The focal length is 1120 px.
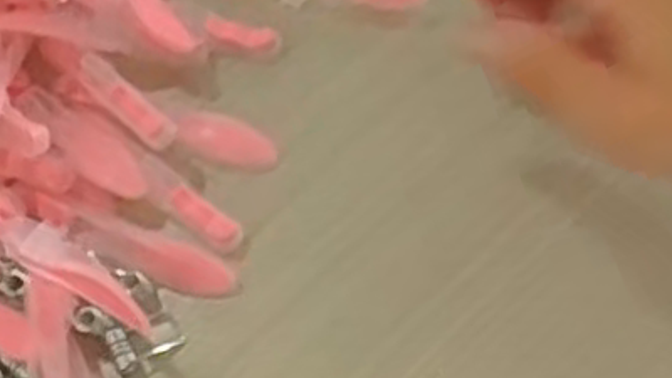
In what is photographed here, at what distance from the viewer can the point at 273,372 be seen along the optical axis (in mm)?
343

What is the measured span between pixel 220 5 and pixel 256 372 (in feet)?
0.449

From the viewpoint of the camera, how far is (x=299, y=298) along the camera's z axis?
0.353 metres

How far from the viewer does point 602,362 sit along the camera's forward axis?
33.3 centimetres

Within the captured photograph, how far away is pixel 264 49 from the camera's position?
0.383 m

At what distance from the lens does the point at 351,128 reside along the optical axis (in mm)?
374

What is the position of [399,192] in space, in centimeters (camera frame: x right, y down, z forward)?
(2.0, 0.1, 36.3)

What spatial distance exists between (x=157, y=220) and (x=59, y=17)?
0.075 meters

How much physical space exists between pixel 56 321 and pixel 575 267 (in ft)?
0.522

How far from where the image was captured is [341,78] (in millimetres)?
384

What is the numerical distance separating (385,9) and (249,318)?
118 millimetres

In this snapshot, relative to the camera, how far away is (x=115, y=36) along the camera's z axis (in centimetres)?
37.6

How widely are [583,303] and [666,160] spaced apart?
0.200 feet

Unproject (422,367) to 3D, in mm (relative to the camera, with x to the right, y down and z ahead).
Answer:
(26, 54, 340)

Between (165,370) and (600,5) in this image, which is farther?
(165,370)

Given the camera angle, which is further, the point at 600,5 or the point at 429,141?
the point at 429,141

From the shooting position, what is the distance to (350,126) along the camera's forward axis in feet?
1.228

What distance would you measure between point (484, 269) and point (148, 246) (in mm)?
106

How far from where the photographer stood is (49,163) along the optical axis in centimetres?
35.9

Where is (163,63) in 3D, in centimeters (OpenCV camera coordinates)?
(-5.8, -4.2, 38.0)

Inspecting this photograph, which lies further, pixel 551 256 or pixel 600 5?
pixel 551 256
